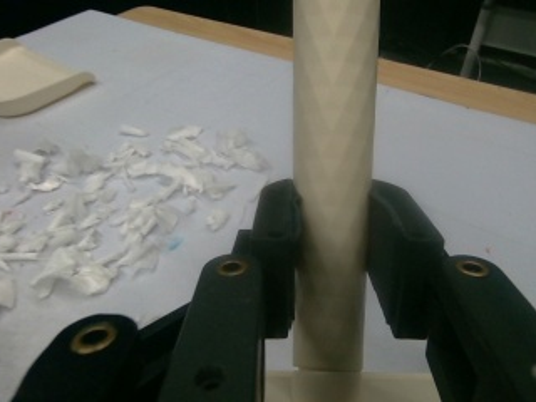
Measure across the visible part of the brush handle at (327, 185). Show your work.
Actual size ≈ 1.9 cm
Endpoints: (295, 185), (369, 185)
Size in the image = 369 - 295 = 74 px
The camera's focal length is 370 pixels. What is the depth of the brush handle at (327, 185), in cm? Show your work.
Depth = focal length × actual size / size in the image = 370 × 1.9 / 74 = 9.5 cm
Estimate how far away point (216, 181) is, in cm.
29.0
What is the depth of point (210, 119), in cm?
35.4
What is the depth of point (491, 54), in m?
1.45
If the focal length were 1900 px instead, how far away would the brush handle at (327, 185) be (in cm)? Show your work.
Depth = focal length × actual size / size in the image = 1900 × 1.9 / 74 = 48.8 cm
